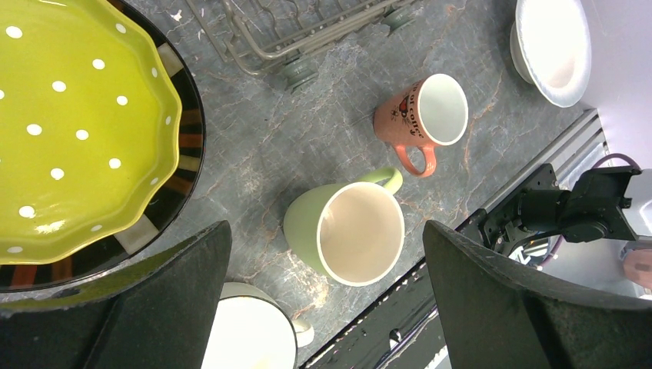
- the light-green mug at (343,222) left or right of hand: right
- the plate at (91,103) L-R distance from jaws: left 6.7 inches
- the light-green mug at (343,222) forward separation from the jaw tips along the tool axis: 4.1 inches
